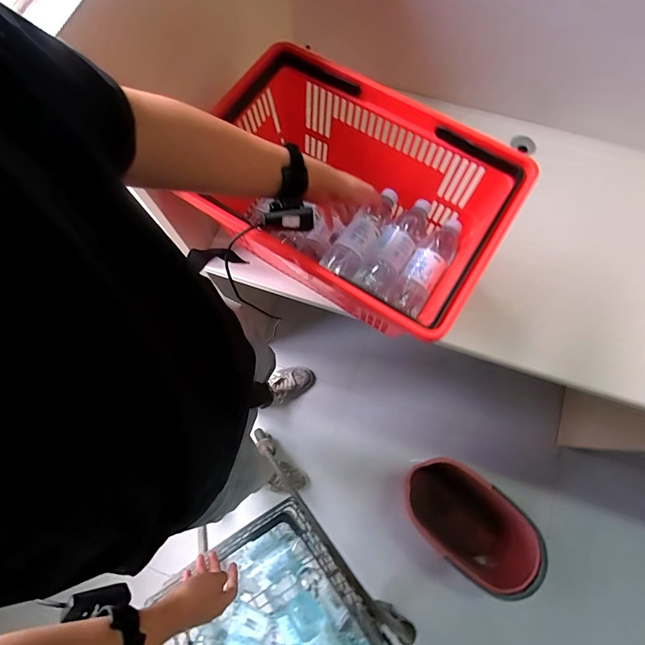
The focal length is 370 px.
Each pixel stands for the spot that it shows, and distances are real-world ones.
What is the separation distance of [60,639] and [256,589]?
547 millimetres

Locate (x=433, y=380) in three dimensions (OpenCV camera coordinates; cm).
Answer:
(39.9, 20.9, 134.8)

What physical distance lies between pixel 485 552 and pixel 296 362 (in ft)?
2.85

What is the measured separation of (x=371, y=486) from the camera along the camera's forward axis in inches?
51.23

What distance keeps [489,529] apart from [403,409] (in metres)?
0.44

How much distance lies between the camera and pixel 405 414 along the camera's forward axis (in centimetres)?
136.5

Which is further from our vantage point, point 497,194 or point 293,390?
point 293,390

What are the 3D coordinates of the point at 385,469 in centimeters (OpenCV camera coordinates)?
(22.2, 51.9, 131.6)

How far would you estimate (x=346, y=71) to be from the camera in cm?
60.3

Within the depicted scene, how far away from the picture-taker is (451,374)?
131.2 cm

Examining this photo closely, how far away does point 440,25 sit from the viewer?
79.8 cm

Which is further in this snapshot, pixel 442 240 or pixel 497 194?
pixel 442 240

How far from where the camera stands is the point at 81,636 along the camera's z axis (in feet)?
1.24

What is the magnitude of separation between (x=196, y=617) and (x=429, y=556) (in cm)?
88.7

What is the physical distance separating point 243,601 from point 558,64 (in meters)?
1.40

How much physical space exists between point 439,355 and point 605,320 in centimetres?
59.0

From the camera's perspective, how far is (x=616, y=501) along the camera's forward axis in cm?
159.9

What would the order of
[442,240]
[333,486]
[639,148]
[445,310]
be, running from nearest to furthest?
[445,310]
[442,240]
[639,148]
[333,486]

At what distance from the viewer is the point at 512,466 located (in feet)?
3.83

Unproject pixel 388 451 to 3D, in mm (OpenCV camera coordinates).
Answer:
(236, 462, 1340)

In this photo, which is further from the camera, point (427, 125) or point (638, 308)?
point (638, 308)

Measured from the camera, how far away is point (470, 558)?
112.4cm

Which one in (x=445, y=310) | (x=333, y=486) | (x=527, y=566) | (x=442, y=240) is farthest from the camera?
(x=333, y=486)
